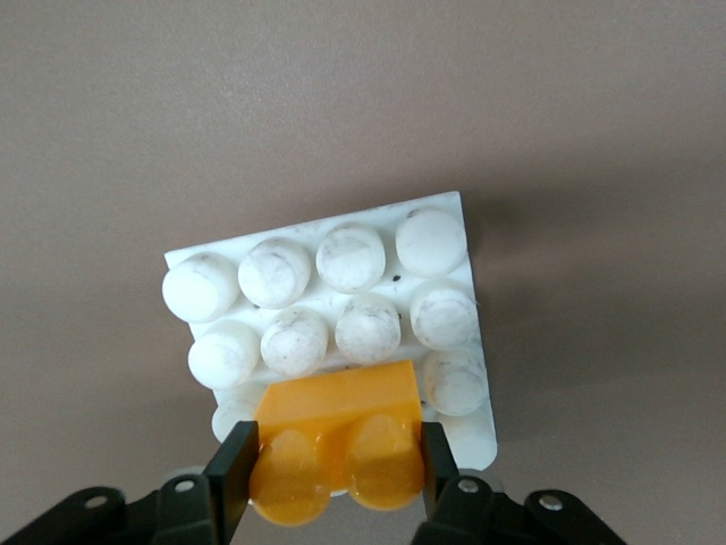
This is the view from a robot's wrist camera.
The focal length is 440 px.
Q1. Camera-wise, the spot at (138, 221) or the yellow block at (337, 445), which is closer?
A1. the yellow block at (337, 445)

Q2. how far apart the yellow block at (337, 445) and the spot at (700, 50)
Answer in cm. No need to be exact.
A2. approximately 20 cm

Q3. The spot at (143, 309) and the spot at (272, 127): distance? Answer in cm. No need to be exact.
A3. approximately 10 cm

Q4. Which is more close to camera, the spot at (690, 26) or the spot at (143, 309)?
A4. the spot at (690, 26)

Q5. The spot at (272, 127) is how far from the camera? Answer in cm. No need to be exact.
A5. approximately 18 cm

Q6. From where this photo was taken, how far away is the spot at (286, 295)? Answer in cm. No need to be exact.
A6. approximately 17 cm

